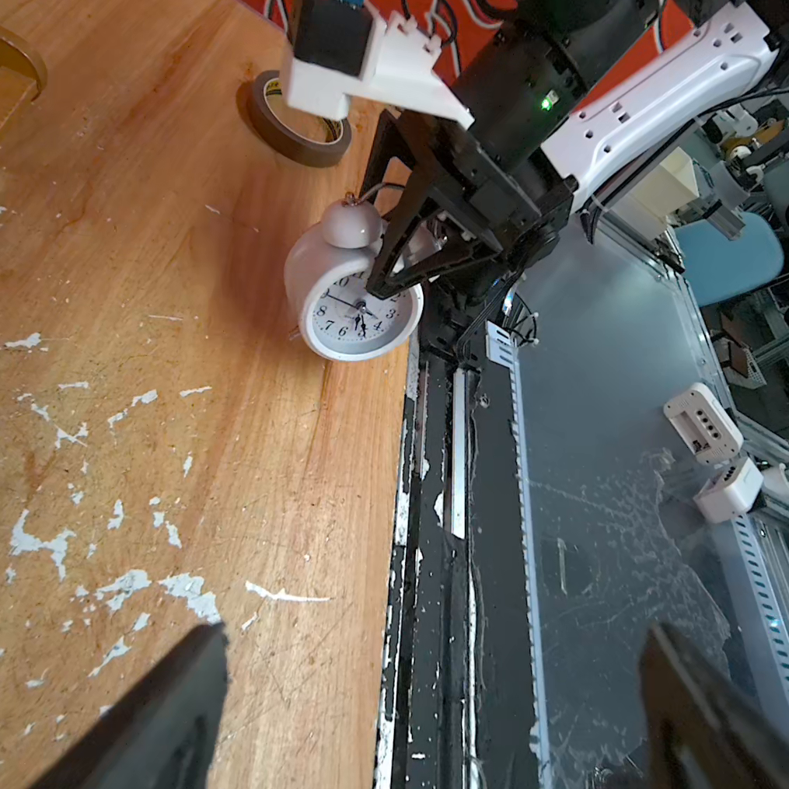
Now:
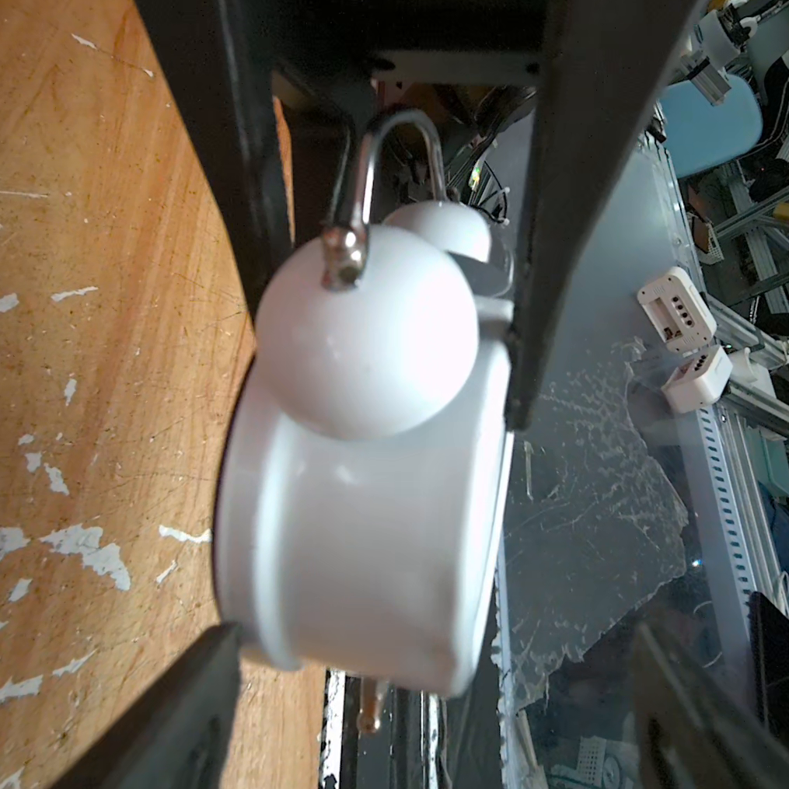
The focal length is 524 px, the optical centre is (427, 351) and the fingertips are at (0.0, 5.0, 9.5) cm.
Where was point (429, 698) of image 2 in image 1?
[470, 776]
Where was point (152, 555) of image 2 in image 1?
[239, 605]
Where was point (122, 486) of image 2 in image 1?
[220, 545]
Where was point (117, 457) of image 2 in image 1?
[218, 521]
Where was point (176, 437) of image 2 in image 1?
[262, 508]
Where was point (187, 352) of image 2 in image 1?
[273, 440]
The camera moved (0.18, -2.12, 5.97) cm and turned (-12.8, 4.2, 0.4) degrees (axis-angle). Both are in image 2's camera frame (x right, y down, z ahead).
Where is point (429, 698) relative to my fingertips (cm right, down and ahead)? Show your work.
Match in image 1: (470, 776)
Lens distortion: small
Without the rotation = (470, 776) rotated by (12.8, -4.2, -0.4) degrees = (430, 608)
Parallax in y = 608 - 698 = -90 px
Pixels from centre = 608 - 351 = 257 px
Depth = (focal length * move down - pixels from centre * move ahead) / parallax = (524 * (-2.12) - 257 * 5.97) / (-90) = (-1110.88 - 1534.29) / (-90) = -2645.17 / (-90) = 29.4 cm
Right of the camera: about 0.1 cm
Down from the camera: about 18.3 cm
From the fingertips = (right, down, depth) - fingertips = (0.1, 18.3, 29.4) - (0.0, 5.0, 9.5) = (0.1, 13.3, 19.9) cm
If I closed now, would that point be between the fingertips? no
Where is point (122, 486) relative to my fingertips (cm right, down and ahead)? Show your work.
Match in image 1: (220, 545)
Lens distortion: small
Without the rotation = (220, 545) rotated by (12.8, -4.2, -0.4) degrees = (188, 425)
Parallax in x = 188 - 122 = 66 px
Pixels from centre = 188 - 427 = -239 px
Depth = (focal length * move right - pixels from centre * move ahead) / parallax = (524 * 0.18 - (-239) * 5.97) / 66 = (94.32 - (-1426.83)) / 66 = 1521.15 / 66 = 23.0 cm
Right of the camera: about -13.5 cm
Down from the camera: about 5.6 cm
From the fingertips = (right, down, depth) - fingertips = (-13.5, 5.6, 23.0) - (0.0, 5.0, 9.5) = (-13.5, 0.6, 13.5) cm
If I closed now, would that point be between the fingertips? no
